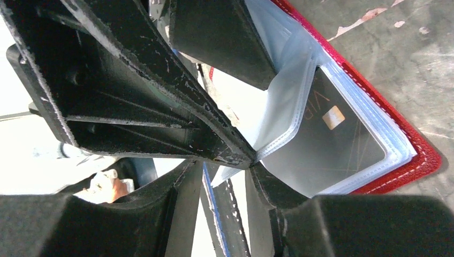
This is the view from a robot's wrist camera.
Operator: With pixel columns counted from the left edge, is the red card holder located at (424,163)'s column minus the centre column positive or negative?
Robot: Positive.
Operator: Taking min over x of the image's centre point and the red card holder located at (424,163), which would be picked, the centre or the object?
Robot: The centre.
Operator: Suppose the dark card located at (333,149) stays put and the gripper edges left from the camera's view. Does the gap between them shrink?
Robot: No.
